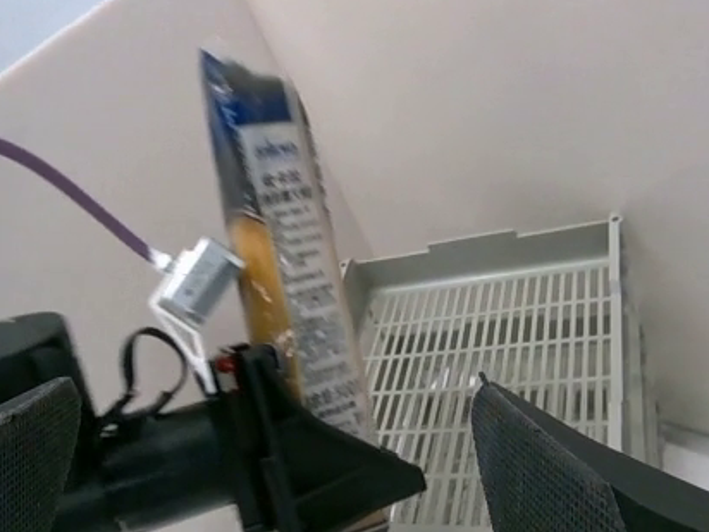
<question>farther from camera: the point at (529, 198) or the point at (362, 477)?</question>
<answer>The point at (529, 198).</answer>
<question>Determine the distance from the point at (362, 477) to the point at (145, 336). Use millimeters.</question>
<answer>Around 347mm.</answer>
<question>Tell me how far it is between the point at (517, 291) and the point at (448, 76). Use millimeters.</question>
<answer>Around 190mm.</answer>
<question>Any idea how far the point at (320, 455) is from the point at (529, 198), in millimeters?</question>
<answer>Around 360mm.</answer>
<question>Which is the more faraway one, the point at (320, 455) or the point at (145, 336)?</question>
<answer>The point at (145, 336).</answer>
